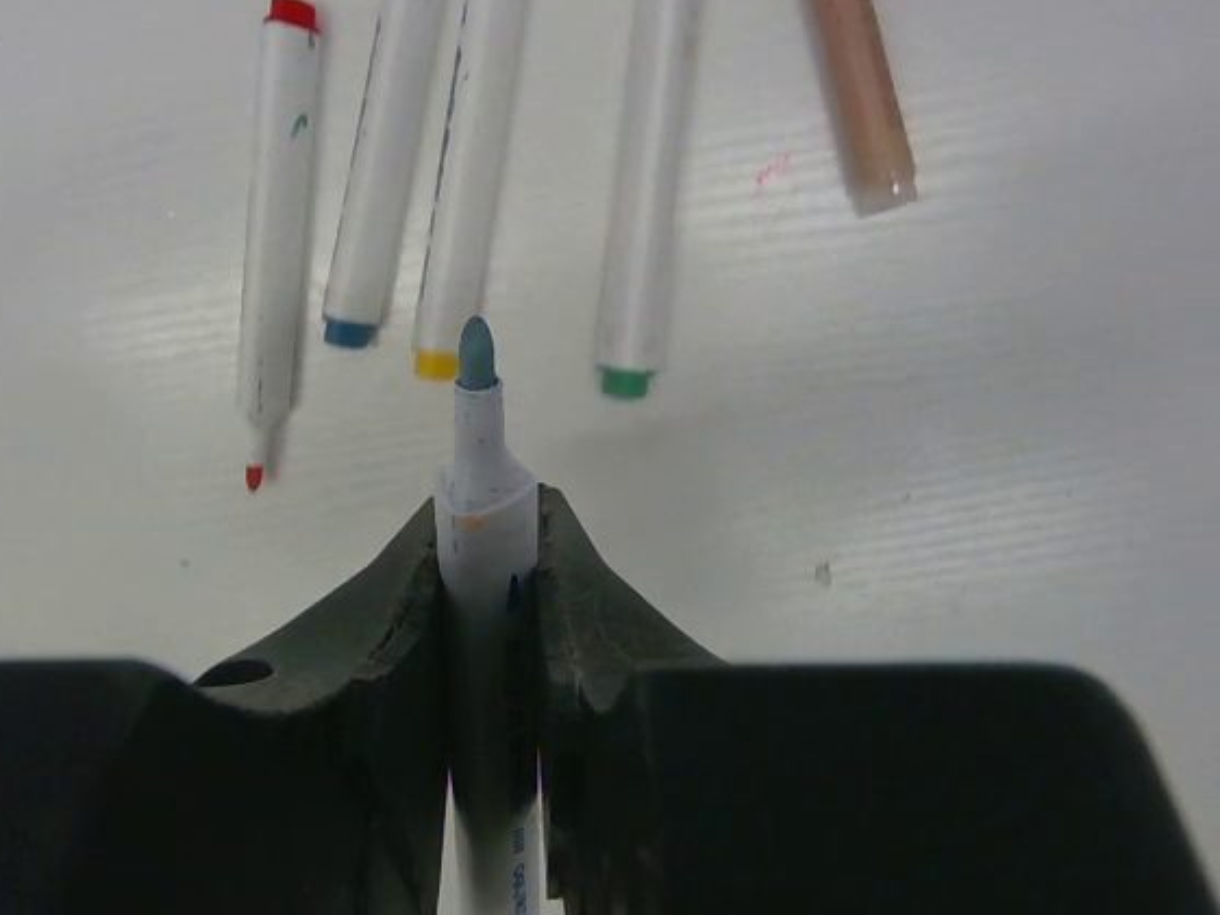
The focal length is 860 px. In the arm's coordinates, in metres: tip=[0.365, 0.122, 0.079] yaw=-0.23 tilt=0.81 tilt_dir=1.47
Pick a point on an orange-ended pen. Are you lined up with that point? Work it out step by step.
Orange-ended pen: at (855, 55)
Going straight down, the gripper lands at: (535, 467)
Error right in the image ~ 0.068 m
Error up in the image ~ 0.087 m
Image right, in the arm's axes = (cos(yaw), sin(yaw)) = (cos(-0.23), sin(-0.23)) = (0.974, -0.228)
Image up, in the arm's axes = (-sin(yaw), cos(yaw)) = (0.228, 0.974)
Move = error right * image right + error up * image up = 0.068 * (0.974, -0.228) + 0.087 * (0.228, 0.974) = (0.086, 0.069) m
New position = tip + move = (0.365, 0.122) + (0.086, 0.069) = (0.451, 0.191) m
Length of the move = sqrt(0.086**2 + 0.069**2) = 0.110 m
Lined up (within 0.02 m)? 0.110 >= 0.02, so no
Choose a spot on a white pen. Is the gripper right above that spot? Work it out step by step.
White pen: at (290, 57)
Going straight down, the gripper lands at: (535, 467)
Error right in the image ~ -0.052 m
Error up in the image ~ 0.092 m
Image right, in the arm's axes = (cos(yaw), sin(yaw)) = (cos(-0.23), sin(-0.23)) = (0.974, -0.228)
Image up, in the arm's axes = (-sin(yaw), cos(yaw)) = (0.228, 0.974)
Move = error right * image right + error up * image up = -0.052 * (0.974, -0.228) + 0.092 * (0.228, 0.974) = (-0.030, 0.101) m
New position = tip + move = (0.365, 0.122) + (-0.030, 0.101) = (0.335, 0.223) m
Length of the move = sqrt((-0.030)**2 + 0.101**2) = 0.105 m
Lined up (within 0.02 m)? 0.105 >= 0.02, so no
